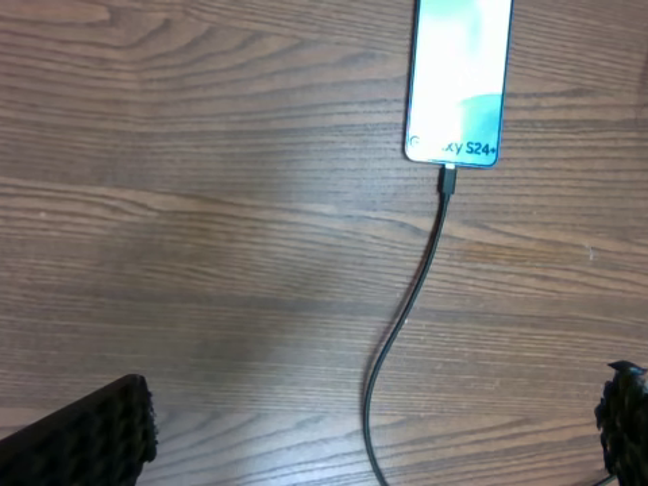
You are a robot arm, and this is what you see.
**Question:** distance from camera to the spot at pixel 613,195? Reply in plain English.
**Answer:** The depth is 35.2 centimeters.

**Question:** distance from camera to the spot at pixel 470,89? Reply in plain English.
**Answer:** The depth is 32.7 centimeters.

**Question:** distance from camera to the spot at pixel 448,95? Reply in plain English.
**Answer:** The depth is 32.6 centimeters.

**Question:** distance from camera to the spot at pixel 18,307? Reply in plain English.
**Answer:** The depth is 32.3 centimeters.

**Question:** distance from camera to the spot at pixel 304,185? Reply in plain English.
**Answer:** The depth is 33.1 centimeters.

